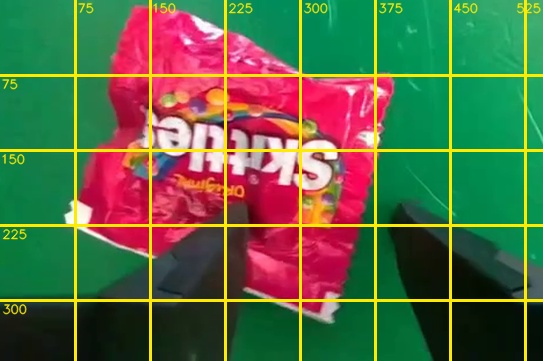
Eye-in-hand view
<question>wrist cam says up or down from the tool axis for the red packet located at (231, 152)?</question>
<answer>up</answer>
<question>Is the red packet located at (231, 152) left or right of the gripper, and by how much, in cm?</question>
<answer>left 2.7 cm</answer>
